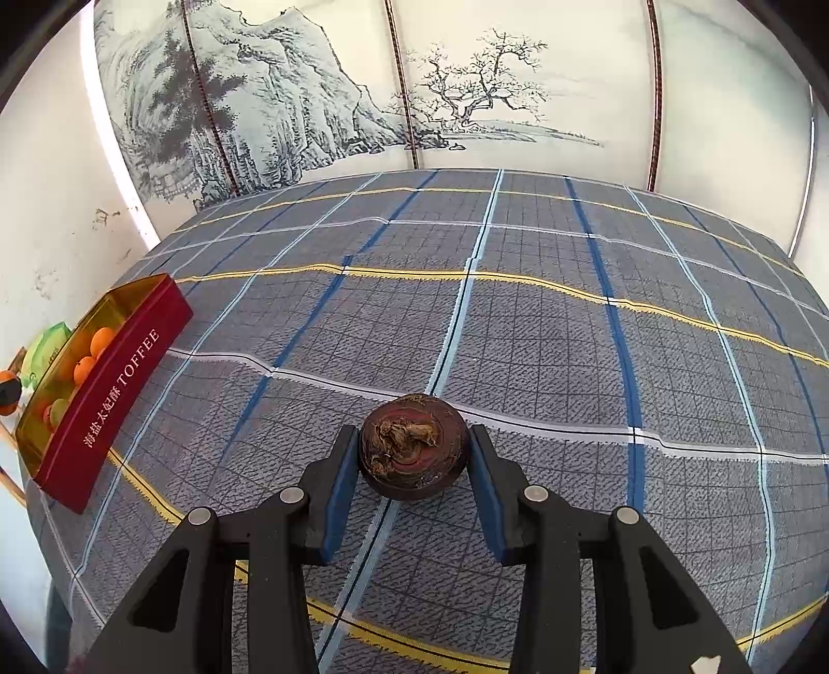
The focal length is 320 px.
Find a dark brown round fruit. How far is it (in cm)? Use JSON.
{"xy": [415, 438], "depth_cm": 10.7}
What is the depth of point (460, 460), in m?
0.106
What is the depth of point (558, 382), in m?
0.155
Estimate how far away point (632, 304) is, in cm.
18.9
